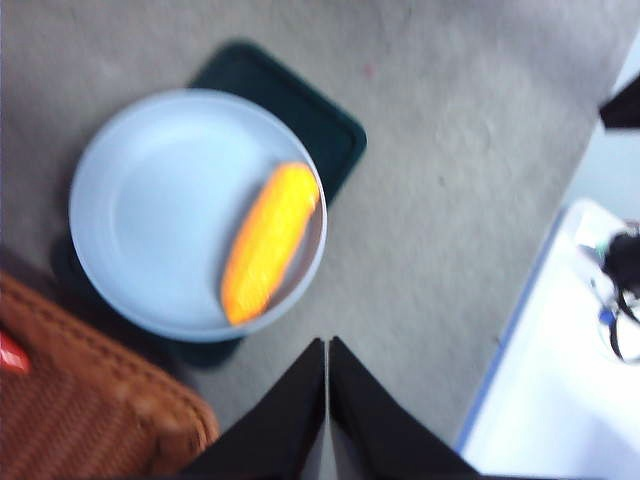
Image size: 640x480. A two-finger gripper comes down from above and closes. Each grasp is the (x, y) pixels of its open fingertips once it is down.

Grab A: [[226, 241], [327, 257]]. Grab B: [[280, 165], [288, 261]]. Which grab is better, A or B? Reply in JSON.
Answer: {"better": "A", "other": "too_narrow"}

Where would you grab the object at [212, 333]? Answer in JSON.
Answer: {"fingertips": [[233, 214], [332, 209]]}

